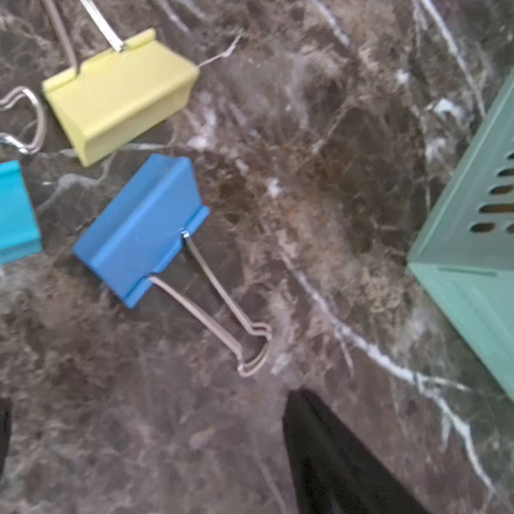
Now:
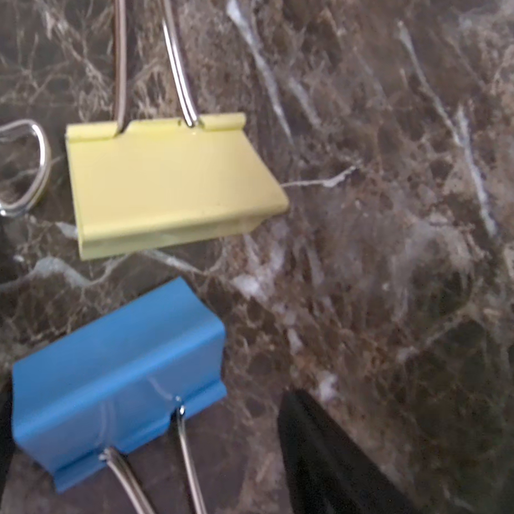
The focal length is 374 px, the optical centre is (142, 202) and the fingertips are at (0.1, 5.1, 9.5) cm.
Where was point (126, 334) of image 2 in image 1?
[133, 191]
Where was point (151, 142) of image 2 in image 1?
[99, 71]
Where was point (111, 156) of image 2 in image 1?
[78, 90]
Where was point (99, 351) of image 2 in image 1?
[121, 206]
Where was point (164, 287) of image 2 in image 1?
[146, 162]
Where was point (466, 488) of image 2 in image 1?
[386, 216]
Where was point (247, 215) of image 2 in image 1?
[178, 87]
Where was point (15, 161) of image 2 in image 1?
[17, 121]
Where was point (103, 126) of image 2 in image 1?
[65, 73]
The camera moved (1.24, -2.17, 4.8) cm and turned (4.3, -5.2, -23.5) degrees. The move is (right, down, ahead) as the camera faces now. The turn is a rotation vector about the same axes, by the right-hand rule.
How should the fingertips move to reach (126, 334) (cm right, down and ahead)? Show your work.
Match in image 1: (133, 191)
Lens distortion: small, but non-square pixels can throw off triangulation
Depth ≈ 9.4 cm
Right of the camera ≈ -0.4 cm
Down from the camera ≈ 3.1 cm
From the fingertips = (right, down, depth) - fingertips = (-0.4, 3.1, 9.4) - (0.1, 5.1, 9.5) = (-0.5, -2.0, -0.1) cm
Between the fingers? maybe
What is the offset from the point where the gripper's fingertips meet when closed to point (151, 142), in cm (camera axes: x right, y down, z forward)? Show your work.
Match in image 1: (99, 71)
Lens distortion: small, but non-square pixels can throw off triangulation
Depth ≈ 10.0 cm
Right of the camera = (x - centre x) × depth / focal length = (151 - 142) × 10.0 / 374 = 0.2 cm
Down from the camera = (y - centre y) × depth / focal length = (142 - 202) × 10.0 / 374 = -1.6 cm
From the fingertips = (right, down, depth) - fingertips = (0.2, -1.6, 10.0) - (0.1, 5.1, 9.5) = (0.1, -6.7, 0.5) cm
Between the fingers? no
